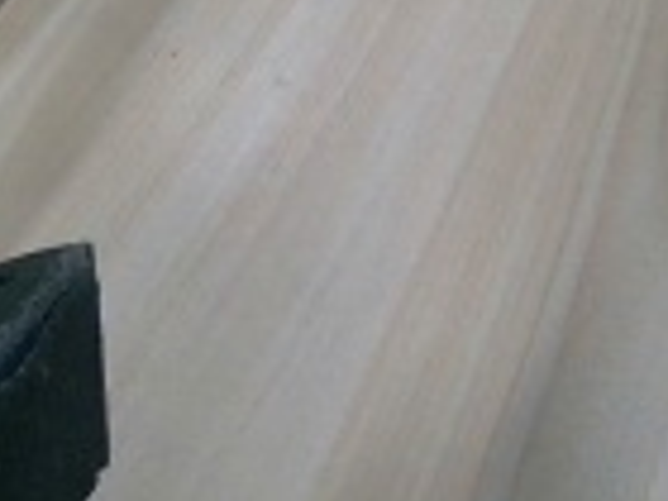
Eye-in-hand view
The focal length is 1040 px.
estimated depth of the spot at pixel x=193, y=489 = 0.150 m.
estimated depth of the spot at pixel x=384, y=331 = 0.163 m.
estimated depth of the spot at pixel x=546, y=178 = 0.178 m.
